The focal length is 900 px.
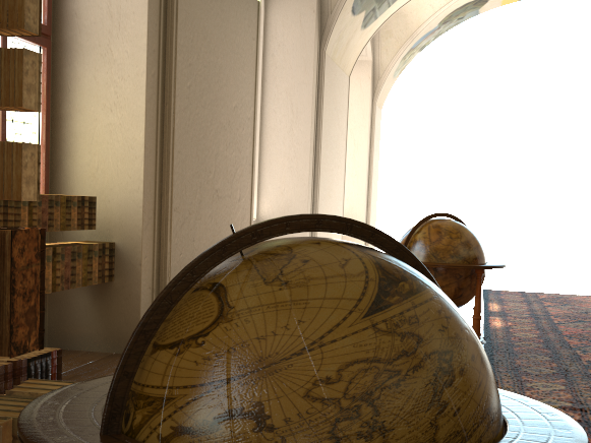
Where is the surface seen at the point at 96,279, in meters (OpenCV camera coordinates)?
(-1.74, 0.52, 8.01)

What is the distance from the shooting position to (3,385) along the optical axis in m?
5.72

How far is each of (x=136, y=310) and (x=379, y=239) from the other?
646 cm

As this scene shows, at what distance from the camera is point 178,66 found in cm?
887

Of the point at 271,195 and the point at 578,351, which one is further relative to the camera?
the point at 271,195

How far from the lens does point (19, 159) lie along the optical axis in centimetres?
421

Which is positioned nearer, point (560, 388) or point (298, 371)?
point (298, 371)

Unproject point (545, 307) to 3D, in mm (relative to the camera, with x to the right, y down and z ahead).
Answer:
(3923, 1341, 13871)

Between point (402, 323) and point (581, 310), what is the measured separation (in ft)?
41.4

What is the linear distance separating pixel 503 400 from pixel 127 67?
667cm

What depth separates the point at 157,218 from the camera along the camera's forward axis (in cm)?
870

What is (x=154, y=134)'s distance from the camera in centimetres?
855

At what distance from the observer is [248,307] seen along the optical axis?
179 cm

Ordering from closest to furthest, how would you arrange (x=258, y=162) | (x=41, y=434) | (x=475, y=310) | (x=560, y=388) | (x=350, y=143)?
(x=41, y=434) < (x=560, y=388) < (x=475, y=310) < (x=258, y=162) < (x=350, y=143)

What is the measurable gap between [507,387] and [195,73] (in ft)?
14.7

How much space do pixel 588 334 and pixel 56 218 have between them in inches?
262

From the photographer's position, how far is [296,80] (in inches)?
632

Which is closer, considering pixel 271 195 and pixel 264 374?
pixel 264 374

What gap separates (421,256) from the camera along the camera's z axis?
8271 mm

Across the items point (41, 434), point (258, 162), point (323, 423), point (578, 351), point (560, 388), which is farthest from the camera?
point (258, 162)

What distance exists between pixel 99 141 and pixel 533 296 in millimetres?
9625

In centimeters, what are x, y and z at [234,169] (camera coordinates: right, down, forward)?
(-72, -62, 1094)

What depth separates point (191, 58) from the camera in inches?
364
